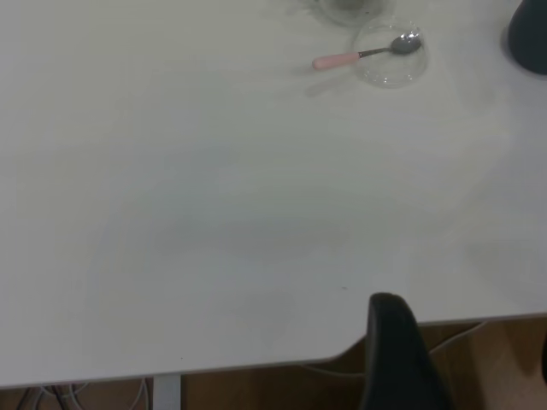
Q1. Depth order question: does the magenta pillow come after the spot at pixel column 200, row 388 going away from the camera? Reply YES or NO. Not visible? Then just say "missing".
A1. missing

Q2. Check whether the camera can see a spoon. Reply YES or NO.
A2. YES

